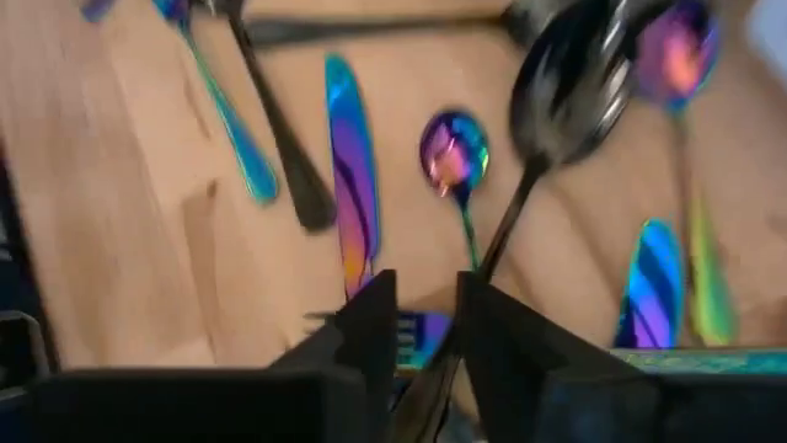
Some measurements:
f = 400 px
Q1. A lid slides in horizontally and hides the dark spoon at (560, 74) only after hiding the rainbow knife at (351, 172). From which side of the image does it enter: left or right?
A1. left

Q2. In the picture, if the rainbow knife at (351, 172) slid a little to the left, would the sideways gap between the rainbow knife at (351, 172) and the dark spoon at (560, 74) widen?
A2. yes

